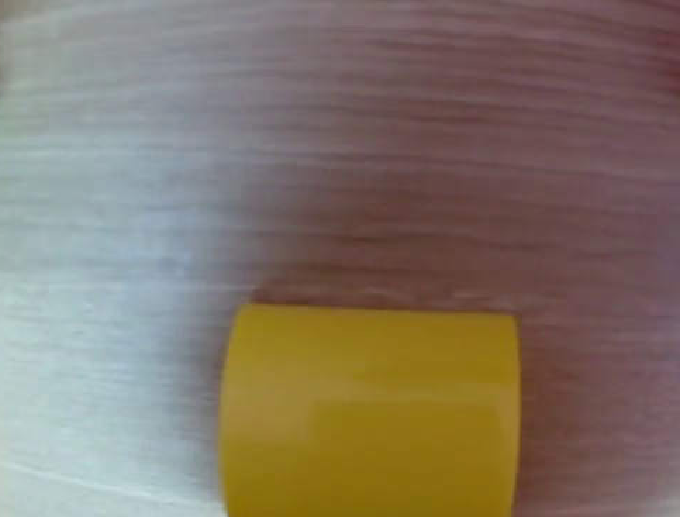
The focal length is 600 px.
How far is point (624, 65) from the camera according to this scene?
0.158 ft

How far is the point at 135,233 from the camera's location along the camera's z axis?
0.218ft

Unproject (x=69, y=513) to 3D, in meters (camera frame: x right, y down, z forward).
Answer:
(-0.059, 0.055, 0.110)

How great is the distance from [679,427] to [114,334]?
0.08 metres

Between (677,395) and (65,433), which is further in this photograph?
(65,433)

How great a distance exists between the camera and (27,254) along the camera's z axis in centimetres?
7.1

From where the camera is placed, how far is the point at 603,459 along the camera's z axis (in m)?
0.08

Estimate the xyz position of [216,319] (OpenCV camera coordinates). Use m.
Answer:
(-0.015, 0.007, 0.072)

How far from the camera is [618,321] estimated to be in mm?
63

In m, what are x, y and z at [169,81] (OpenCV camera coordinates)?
(-0.017, -0.018, 0.056)

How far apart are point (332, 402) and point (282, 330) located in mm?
10

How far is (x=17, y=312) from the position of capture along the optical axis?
0.08 m

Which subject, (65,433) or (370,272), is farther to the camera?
(65,433)

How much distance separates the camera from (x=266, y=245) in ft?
0.21

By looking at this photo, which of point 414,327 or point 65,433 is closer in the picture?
point 414,327

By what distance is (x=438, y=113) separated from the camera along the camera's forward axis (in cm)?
5.4

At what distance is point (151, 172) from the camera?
0.06m

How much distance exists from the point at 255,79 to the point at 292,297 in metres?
0.03

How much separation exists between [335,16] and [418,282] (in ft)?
0.10

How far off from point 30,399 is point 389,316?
65 mm
